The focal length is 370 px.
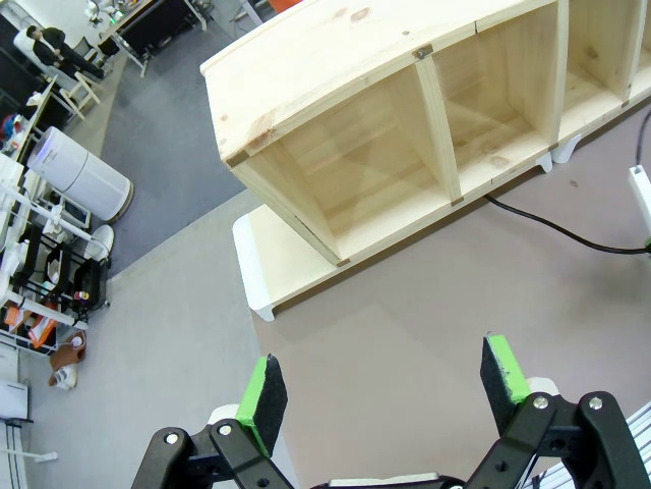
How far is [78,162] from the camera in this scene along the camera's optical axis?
2001 millimetres

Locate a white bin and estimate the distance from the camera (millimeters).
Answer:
(80, 178), 2041 millimeters

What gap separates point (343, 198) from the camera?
1.902ft

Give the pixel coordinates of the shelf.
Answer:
[407, 122]

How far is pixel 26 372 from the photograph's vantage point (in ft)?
7.755

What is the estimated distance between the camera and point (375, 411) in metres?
0.498

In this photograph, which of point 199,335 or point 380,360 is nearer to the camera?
point 380,360

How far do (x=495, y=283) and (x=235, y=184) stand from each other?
1.765m

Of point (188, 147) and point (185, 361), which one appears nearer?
point (185, 361)

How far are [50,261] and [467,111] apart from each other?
2494mm

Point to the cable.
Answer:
(572, 235)

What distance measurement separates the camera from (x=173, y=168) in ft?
7.781

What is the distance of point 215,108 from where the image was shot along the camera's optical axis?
356 millimetres

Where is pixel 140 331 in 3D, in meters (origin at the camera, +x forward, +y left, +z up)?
(1.919, 1.070, -0.473)

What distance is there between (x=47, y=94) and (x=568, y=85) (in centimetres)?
427.7

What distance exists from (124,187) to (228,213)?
105.8cm

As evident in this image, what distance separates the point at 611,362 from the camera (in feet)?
1.245

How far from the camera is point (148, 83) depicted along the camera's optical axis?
130.27 inches

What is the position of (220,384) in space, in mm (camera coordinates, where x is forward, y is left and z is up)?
(1576, 485, -619)

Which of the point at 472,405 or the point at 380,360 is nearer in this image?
the point at 472,405
